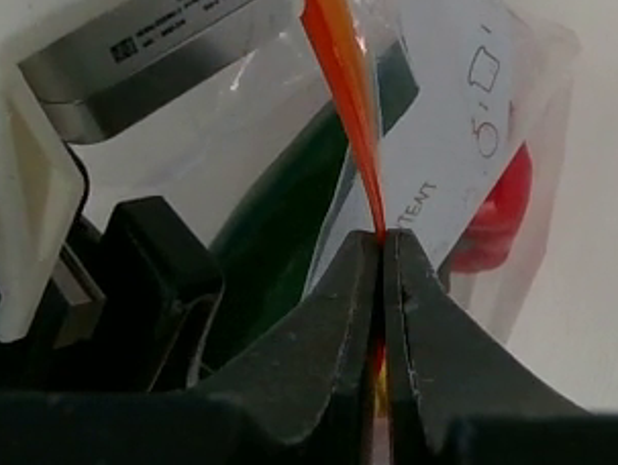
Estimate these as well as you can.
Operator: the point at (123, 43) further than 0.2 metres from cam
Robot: no
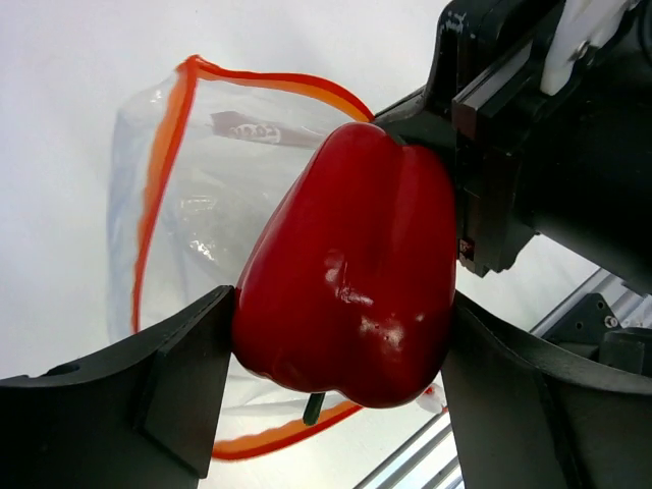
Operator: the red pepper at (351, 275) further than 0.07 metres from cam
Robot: yes
